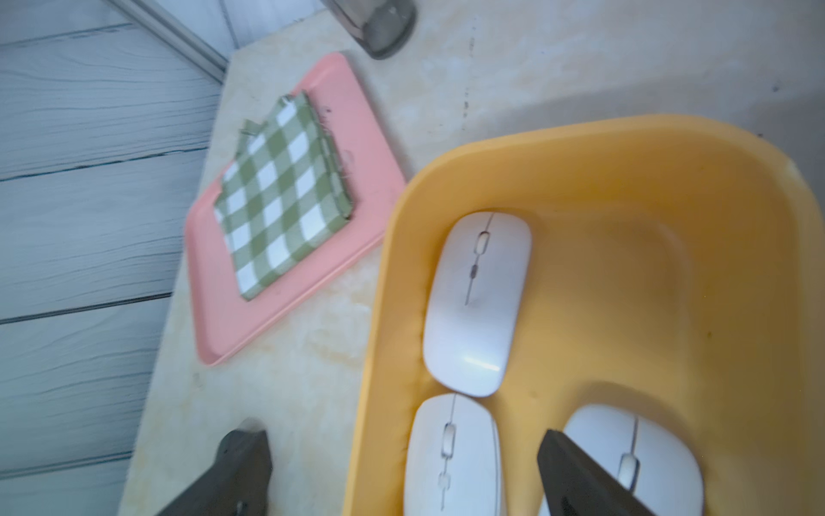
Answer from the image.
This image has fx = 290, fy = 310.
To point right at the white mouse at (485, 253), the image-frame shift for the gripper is up.
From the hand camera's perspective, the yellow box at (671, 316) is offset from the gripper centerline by 0.4 centimeters up.
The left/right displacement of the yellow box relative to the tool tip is 13.2 centimeters right.
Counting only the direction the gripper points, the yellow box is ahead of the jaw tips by 5.9 centimeters.
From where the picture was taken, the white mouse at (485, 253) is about 17.4 centimeters away.
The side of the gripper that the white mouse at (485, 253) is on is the right.
